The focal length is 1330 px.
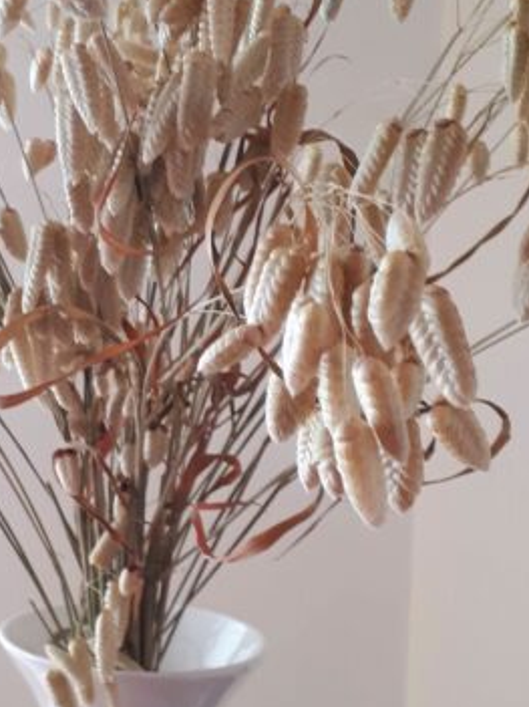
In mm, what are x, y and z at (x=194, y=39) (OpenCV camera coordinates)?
(-39, -172, 737)

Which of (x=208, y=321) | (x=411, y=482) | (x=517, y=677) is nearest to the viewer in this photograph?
(x=411, y=482)

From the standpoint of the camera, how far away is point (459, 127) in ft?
2.17

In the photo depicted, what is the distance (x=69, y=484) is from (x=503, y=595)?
3.85ft

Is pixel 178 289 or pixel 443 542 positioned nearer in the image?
pixel 178 289

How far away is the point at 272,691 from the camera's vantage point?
185 centimetres

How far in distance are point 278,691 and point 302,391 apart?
1.39 metres

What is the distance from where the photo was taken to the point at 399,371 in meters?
0.56

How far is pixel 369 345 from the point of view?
0.55m

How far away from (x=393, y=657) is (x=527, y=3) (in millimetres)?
1454

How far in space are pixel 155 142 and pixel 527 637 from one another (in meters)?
1.33

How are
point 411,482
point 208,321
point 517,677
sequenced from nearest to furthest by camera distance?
1. point 411,482
2. point 208,321
3. point 517,677

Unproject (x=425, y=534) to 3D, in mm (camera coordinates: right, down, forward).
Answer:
(235, 267, 1978)

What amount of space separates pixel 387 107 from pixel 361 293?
4.59 feet

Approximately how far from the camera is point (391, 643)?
1.99 m

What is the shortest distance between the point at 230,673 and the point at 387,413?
0.36 m

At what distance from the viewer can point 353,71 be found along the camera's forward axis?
6.07 feet

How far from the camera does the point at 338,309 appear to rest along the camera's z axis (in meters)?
0.54

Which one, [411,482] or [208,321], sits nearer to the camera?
[411,482]

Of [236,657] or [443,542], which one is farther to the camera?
[443,542]

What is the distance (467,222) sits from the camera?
6.23 ft

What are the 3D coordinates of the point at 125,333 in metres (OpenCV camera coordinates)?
(-0.08, -0.01, 0.76)

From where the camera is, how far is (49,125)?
155 centimetres
